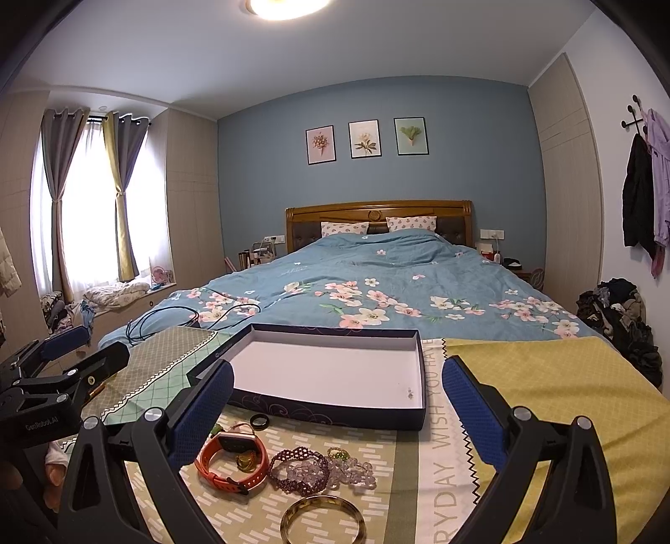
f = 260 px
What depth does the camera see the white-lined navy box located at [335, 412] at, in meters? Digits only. 0.243
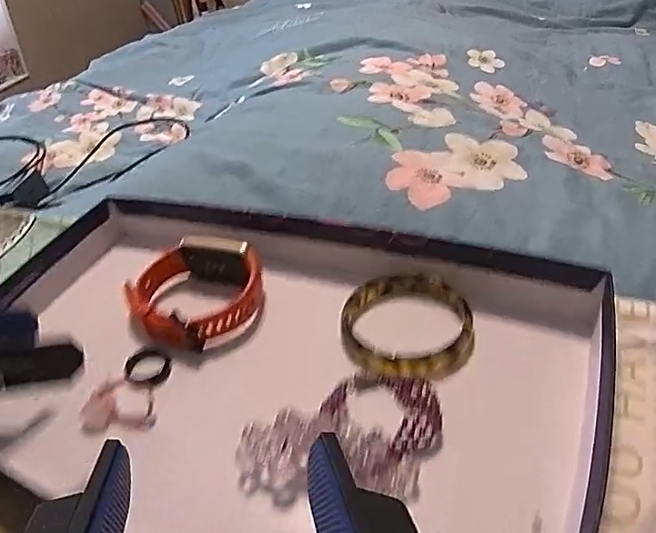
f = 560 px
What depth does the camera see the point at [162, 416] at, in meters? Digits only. 0.229
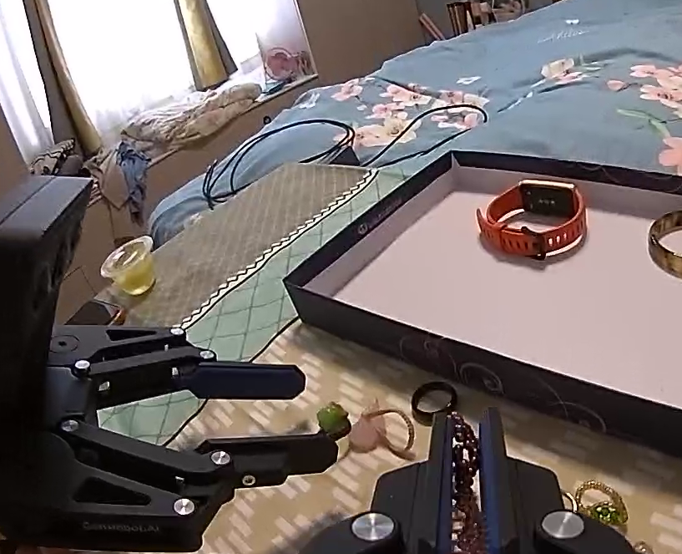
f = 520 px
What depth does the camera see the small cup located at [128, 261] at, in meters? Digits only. 0.443
